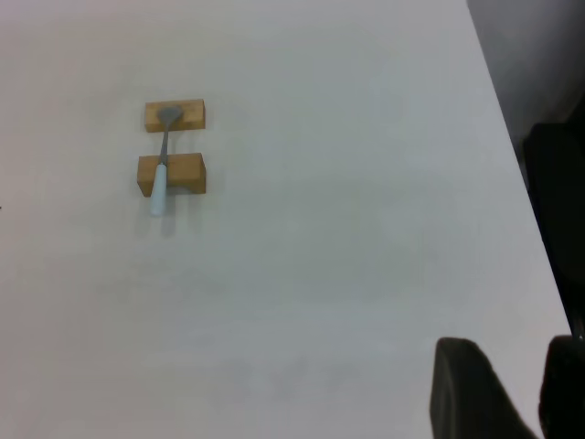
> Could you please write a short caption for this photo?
A spoon-like utensil with a light blue handle lies across two brown blocks on a white table.
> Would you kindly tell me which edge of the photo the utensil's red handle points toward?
The handle is light blue, and points toward the bottom.
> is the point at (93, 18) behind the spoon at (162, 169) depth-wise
yep
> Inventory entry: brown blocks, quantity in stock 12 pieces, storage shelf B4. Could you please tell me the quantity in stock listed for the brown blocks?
12 pieces
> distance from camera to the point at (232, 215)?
54.6 cm
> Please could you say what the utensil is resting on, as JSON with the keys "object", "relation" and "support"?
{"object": "utensil", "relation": "on", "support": "two brown blocks"}
